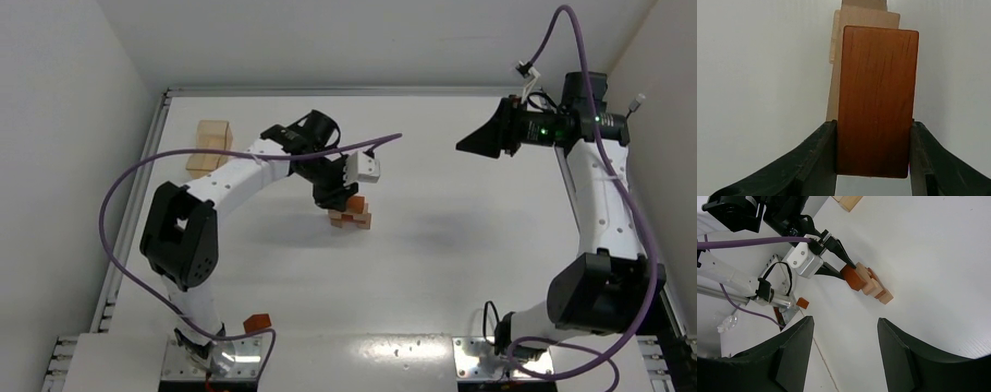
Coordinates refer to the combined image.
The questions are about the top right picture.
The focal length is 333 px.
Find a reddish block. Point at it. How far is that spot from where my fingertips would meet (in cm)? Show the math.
Where the fingertips would meet: pixel (873, 129), depth ≈ 14.9 cm
Reddish block: pixel (877, 100), depth ≈ 13.1 cm
Ahead = object depth − fingertip depth = 13.1 − 14.9 = -1.8 cm
Right of the fingertips ≈ 0.3 cm
Down from the fingertips ≈ -1.3 cm
Total distance = √(ahead² + right² + down²) = √((-1.8)² + 0.3² + (-1.3)²) = 2.2 cm
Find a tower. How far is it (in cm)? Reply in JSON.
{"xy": [864, 11], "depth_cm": 16.6}
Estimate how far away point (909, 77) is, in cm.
13.1
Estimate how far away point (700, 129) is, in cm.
26.7
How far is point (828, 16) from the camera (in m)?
0.251
